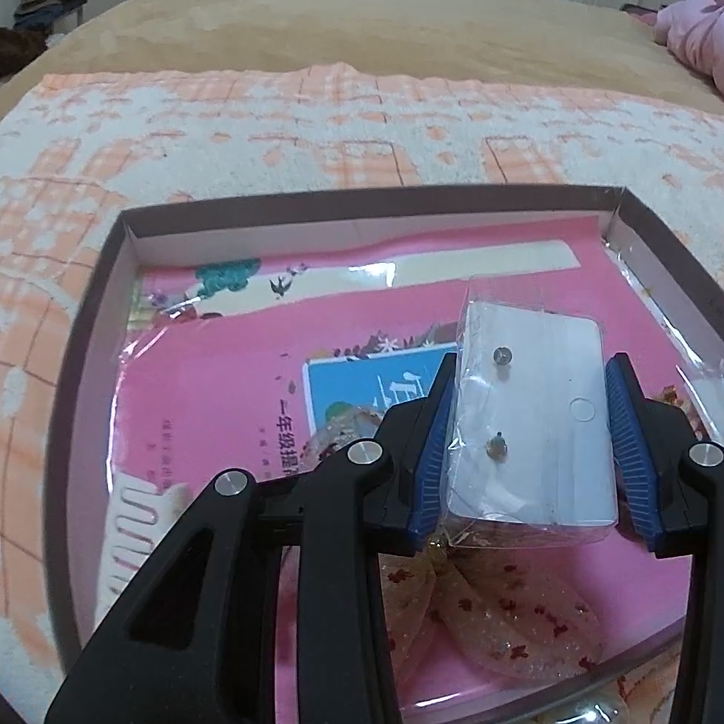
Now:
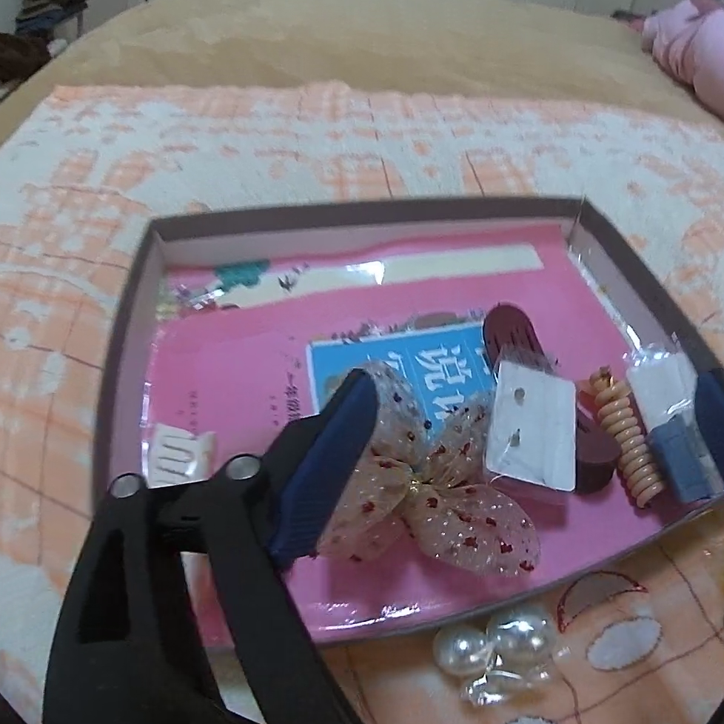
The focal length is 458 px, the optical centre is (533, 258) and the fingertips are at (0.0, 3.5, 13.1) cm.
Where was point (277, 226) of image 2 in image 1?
[270, 219]
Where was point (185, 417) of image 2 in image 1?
[157, 453]
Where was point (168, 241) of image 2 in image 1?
[142, 236]
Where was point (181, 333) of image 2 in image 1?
[154, 347]
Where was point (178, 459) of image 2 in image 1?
[137, 518]
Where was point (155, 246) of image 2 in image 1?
[127, 241]
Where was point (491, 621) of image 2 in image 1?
[550, 715]
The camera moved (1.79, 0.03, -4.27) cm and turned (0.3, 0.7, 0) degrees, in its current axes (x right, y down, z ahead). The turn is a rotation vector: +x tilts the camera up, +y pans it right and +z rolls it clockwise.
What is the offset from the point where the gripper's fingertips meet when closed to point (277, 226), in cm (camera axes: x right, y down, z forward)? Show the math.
Match in image 1: (270, 219)
Lens distortion: significant, but it mostly cancels in the depth
Corrected for the turn = (270, 219) rotated by (-0.3, -0.7, 0) degrees = (263, 221)
Parallax in x = 263 − 277 = -14 px
Pixels from centre = 263 − 533 = -270 px
Depth = (focal length × move right − pixels from centre × move ahead) ÷ parallax = (458 × 1.79 − (-270) × (-4.27)) ÷ (-14) = (819.82 − 1152.9) ÷ (-14) = -333.08 ÷ (-14) = 23.8 cm
Right of the camera ≈ -14.9 cm
Down from the camera ≈ -1.9 cm
From the fingertips = (right, down, depth) − fingertips = (-14.9, -1.9, 23.8) − (0.0, 3.5, 13.1) = (-14.9, -5.4, 10.7) cm
Would the fingertips close on that exact spot? no
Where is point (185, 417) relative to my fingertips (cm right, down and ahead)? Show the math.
Match in image 1: (157, 453)
Lens distortion: too large to triangulate
Estimated depth ≈ 16.1 cm
Right of the camera ≈ -16.6 cm
Down from the camera ≈ 7.6 cm
From the fingertips = (right, down, depth) − fingertips = (-16.6, 7.6, 16.1) − (0.0, 3.5, 13.1) = (-16.6, 4.1, 3.0) cm
Would the fingertips close on that exact spot? no
